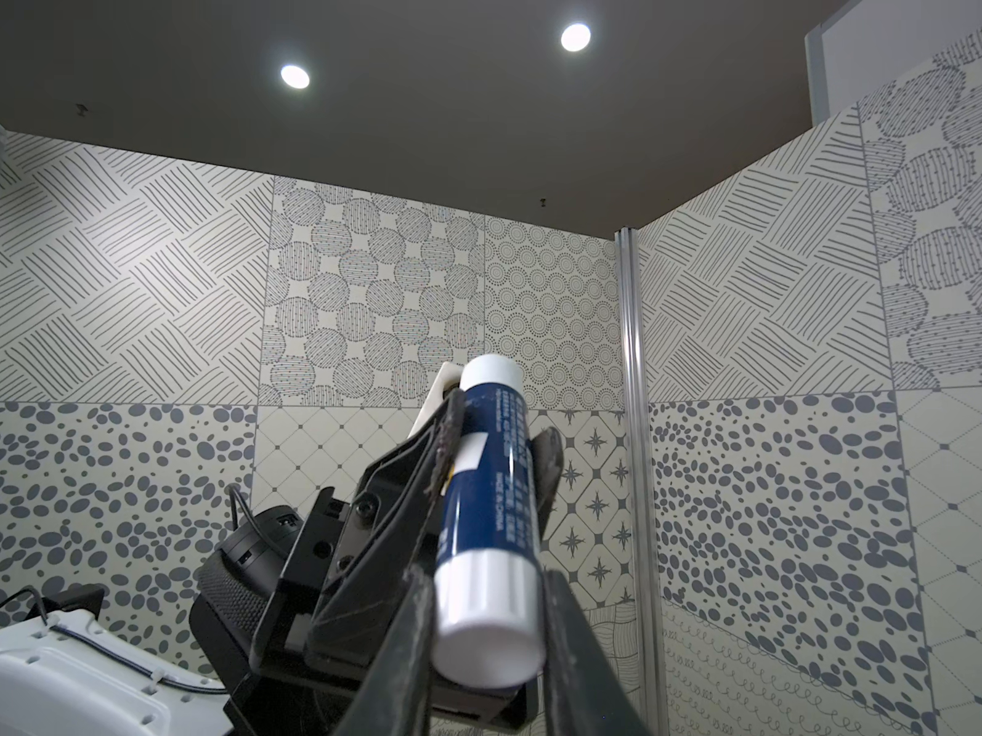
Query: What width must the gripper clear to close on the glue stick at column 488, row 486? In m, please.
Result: The glue stick at column 488, row 486: about 0.022 m.
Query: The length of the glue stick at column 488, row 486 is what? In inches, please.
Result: My estimate is 3.5 in.
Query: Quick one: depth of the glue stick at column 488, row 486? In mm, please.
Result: Close to 99 mm.
